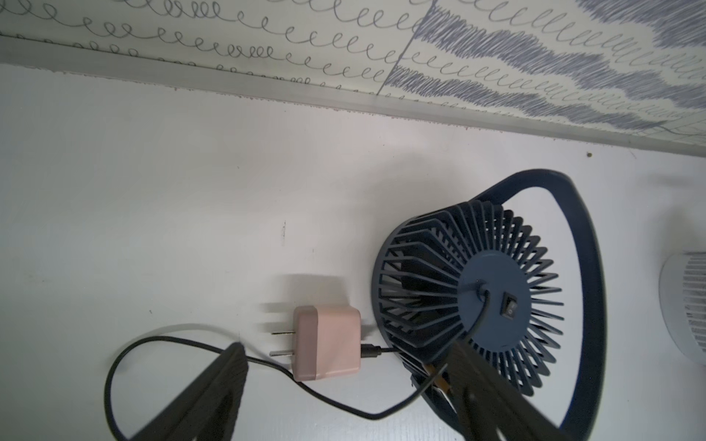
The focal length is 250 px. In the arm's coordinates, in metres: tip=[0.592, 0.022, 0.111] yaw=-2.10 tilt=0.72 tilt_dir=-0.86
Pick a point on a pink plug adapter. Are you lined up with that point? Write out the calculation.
Pink plug adapter: at (327, 326)
Where the gripper would land if lowered straight down: (319, 320)
Gap right in the image ≈ 0.005 m
Gap up in the image ≈ -0.004 m
Image right, in the arm's axes = (cos(yaw), sin(yaw)) = (cos(-2.10), sin(-2.10)) = (-0.505, -0.863)
Image up, in the arm's axes = (-sin(yaw), cos(yaw)) = (0.863, -0.505)
Move = gap right · image right + gap up · image up = 0.005 · (-0.505, -0.863) + (-0.004) · (0.863, -0.505) = (-0.006, -0.002) m
Goal = tip + move = (0.592, 0.022) + (-0.006, -0.002) = (0.586, 0.020) m
Distance to move = √((-0.006)² + (-0.002)²) = 0.006 m
Lined up (within 0.02 m)? 0.006 < 0.02, so yes
